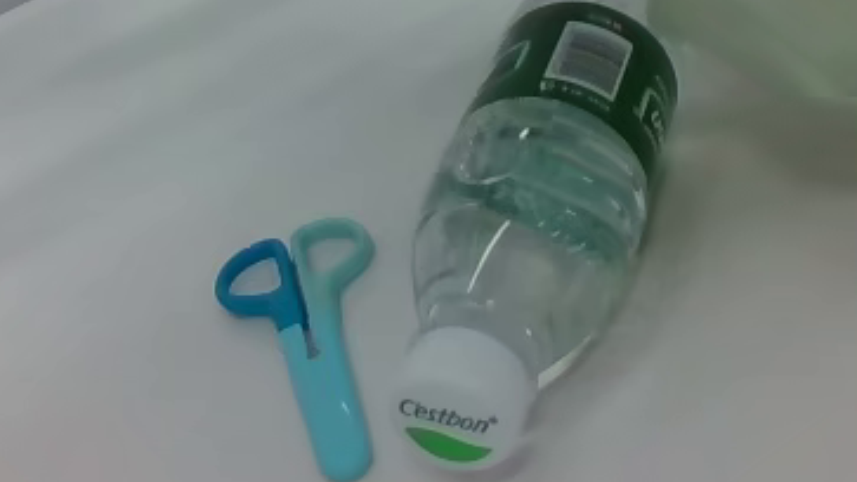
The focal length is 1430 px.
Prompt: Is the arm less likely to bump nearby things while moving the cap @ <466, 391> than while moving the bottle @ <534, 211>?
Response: yes

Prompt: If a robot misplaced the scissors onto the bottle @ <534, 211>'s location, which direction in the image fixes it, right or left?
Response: left

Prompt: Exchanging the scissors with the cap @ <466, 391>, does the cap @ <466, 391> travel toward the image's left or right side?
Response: left

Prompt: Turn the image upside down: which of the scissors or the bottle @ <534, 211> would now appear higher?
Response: the scissors

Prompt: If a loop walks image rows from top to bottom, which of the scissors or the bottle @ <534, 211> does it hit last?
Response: the scissors

